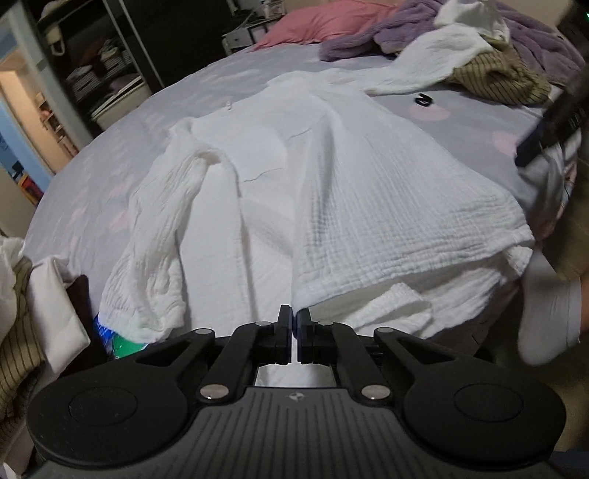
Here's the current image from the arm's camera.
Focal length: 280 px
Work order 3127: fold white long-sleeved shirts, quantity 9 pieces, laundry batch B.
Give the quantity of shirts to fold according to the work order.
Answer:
9 pieces
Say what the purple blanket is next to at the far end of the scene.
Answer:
The purple blanket is next to the pink pillow.
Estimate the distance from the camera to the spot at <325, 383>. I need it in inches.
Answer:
6.9 inches
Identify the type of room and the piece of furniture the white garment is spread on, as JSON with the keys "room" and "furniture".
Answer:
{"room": "bedroom", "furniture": "bed"}
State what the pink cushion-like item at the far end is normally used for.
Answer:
It is normally used to support the head while resting or sleeping.
